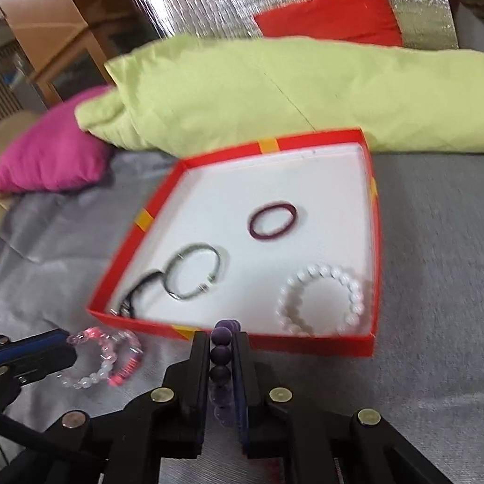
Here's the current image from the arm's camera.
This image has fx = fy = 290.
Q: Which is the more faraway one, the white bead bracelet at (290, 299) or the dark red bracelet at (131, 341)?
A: dark red bracelet
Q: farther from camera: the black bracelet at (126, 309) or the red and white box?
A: red and white box
